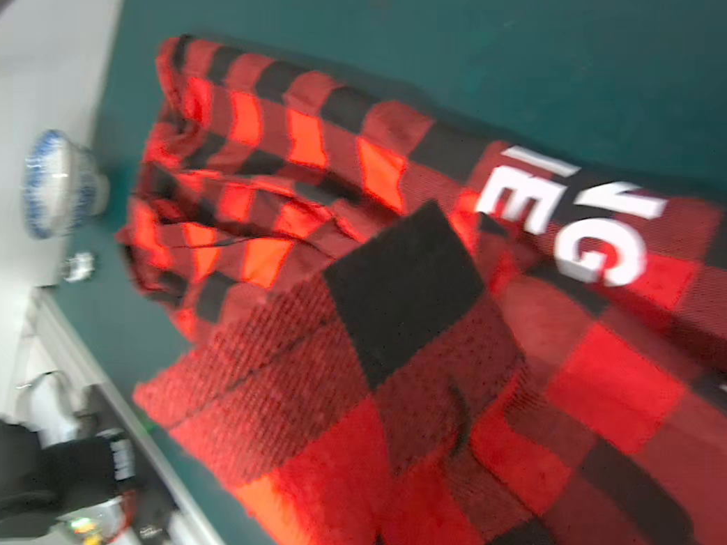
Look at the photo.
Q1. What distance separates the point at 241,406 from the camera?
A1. Somewhere near 7.2cm.

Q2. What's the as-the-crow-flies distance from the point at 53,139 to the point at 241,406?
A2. That's roughly 59.8cm.

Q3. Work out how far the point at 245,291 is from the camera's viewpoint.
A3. The camera is 34.3cm from the point at 245,291.

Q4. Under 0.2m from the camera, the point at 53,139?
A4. no

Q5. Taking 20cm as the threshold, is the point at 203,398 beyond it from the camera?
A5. no

